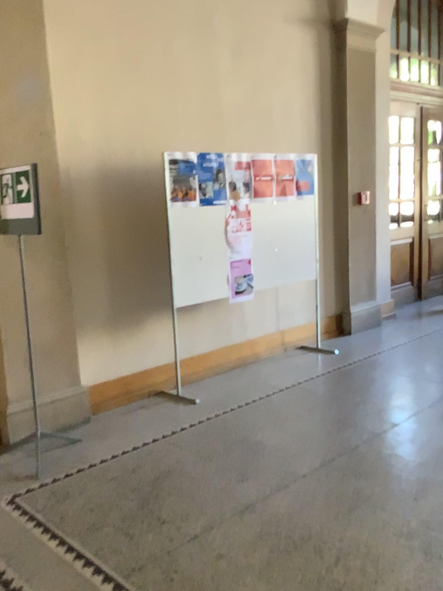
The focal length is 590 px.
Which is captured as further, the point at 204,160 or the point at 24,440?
the point at 204,160

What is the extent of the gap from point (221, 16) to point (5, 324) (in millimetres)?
3103

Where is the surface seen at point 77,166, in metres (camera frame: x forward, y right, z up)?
(4.22, -1.04, 0.93)

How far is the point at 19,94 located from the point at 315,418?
292cm

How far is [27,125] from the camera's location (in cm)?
380

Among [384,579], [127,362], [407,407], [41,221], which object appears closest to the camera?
[384,579]

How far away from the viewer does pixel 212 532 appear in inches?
109

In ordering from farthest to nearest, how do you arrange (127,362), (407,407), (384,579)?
(127,362) → (407,407) → (384,579)

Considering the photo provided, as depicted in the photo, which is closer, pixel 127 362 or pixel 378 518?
pixel 378 518

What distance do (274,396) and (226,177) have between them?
182 cm

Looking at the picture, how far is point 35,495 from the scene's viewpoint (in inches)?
125

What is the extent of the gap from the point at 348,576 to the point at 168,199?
296 centimetres

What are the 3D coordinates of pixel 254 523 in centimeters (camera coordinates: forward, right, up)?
(282, 16, -109)

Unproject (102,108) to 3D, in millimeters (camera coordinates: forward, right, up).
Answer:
(4301, -880, 1380)

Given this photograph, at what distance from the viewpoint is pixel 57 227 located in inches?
159

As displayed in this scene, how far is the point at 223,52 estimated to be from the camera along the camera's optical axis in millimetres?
4960

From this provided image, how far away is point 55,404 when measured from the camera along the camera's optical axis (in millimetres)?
4109

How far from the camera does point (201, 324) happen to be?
16.2 ft

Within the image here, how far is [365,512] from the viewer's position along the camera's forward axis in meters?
2.87

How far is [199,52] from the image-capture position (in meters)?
4.84

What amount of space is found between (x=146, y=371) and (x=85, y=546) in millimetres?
2155

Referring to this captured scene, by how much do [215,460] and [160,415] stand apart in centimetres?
87
